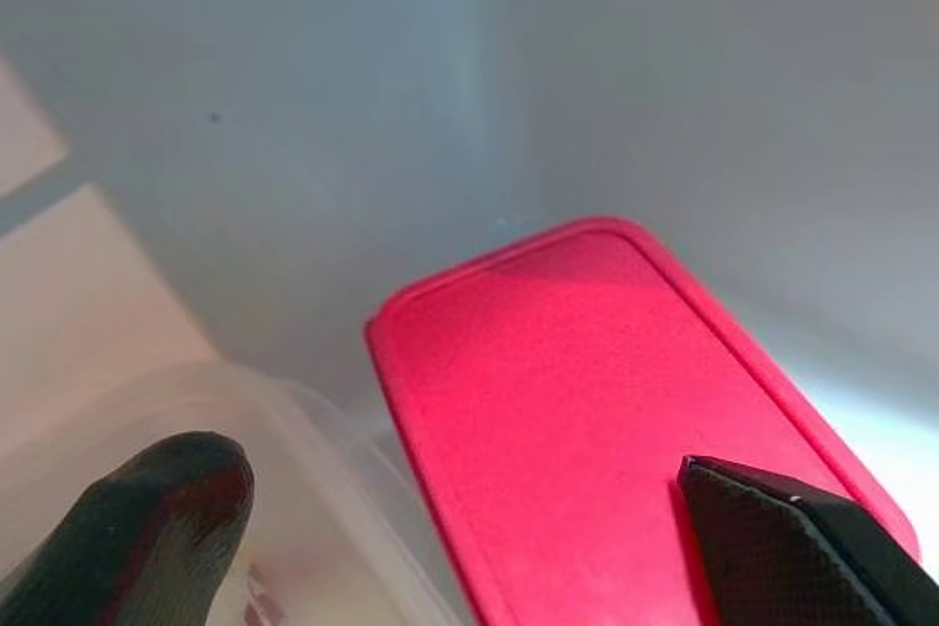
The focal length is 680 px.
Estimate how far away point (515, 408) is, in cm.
11.4
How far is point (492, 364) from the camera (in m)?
0.120
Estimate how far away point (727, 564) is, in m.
0.091
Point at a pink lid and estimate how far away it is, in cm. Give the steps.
Pixel: (556, 369)
Edges: (448, 273), (713, 611)
Span in the image = √((713 - 448)² + (611 - 273)²) = 429 px
Actual span ≈ 7.4 cm
Distance = focal length × actual span / span in the image = 680 × 7.4 / 429 = 11.7 cm
